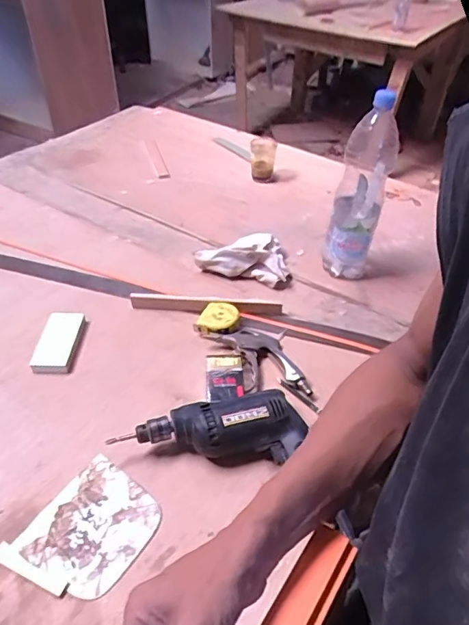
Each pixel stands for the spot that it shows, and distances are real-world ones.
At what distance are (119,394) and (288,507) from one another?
0.402 metres

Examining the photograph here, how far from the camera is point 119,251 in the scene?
3.296 feet

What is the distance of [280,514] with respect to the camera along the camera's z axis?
1.285ft

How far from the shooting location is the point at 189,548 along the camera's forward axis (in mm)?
571

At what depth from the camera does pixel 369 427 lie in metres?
0.433

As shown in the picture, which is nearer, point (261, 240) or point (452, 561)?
point (452, 561)

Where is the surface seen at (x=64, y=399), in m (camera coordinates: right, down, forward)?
(-0.253, 0.129, 0.716)

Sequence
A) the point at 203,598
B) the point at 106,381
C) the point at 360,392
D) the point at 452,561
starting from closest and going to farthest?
the point at 452,561, the point at 203,598, the point at 360,392, the point at 106,381

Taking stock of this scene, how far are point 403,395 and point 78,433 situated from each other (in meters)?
0.454

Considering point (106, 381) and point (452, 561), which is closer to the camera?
point (452, 561)

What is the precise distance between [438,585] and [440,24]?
2.706 m

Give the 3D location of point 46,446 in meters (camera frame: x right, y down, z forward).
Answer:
(-0.260, 0.186, 0.665)

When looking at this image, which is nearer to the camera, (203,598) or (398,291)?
(203,598)

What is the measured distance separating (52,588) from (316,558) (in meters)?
0.311

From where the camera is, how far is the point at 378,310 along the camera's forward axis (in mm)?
882

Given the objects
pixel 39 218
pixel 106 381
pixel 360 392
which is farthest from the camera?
pixel 39 218

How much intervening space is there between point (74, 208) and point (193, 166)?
13.19 inches

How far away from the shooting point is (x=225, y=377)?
72.1 cm

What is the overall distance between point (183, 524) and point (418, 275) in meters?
0.625

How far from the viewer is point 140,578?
0.546m

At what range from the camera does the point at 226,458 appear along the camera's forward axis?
634 millimetres

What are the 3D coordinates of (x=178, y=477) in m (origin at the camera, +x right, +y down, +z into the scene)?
(-0.074, 0.218, 0.634)

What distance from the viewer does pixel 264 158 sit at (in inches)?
47.39
